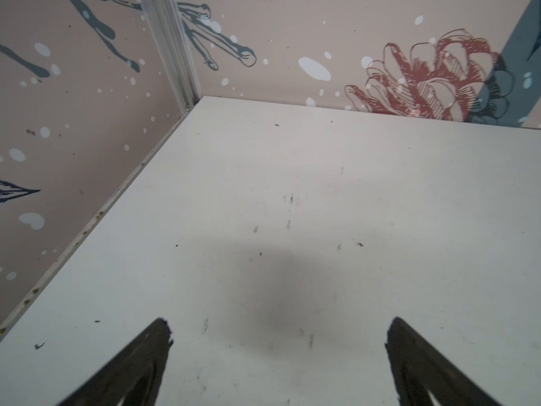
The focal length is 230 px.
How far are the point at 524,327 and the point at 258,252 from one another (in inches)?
9.94

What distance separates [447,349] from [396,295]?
52 mm

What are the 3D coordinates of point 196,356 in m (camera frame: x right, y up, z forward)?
(-0.065, -0.127, 0.206)

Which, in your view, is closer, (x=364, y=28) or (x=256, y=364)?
(x=256, y=364)

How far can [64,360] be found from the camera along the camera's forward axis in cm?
21.3

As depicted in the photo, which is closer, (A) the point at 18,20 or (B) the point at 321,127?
(A) the point at 18,20

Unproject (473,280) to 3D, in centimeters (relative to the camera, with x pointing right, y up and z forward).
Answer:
(20.4, -7.3, 22.5)

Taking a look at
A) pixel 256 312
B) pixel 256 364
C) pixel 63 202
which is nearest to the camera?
pixel 256 364

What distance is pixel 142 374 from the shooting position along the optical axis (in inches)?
3.09

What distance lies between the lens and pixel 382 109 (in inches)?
16.91

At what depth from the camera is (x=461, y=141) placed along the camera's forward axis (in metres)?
0.344

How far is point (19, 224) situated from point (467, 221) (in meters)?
0.535

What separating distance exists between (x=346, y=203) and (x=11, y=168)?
0.396m

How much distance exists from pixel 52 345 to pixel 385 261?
33.4 centimetres

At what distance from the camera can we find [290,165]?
0.338 meters

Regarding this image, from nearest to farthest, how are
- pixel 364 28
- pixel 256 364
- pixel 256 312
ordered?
1. pixel 256 364
2. pixel 256 312
3. pixel 364 28

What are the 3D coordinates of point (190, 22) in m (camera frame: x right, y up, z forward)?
(-0.147, 0.310, 0.417)

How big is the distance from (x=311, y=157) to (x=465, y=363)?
0.878ft

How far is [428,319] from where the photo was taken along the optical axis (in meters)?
0.208

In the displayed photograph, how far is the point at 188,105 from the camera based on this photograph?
0.510 meters

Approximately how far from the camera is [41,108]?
0.929 ft

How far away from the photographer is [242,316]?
0.731 ft

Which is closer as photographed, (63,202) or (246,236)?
(246,236)
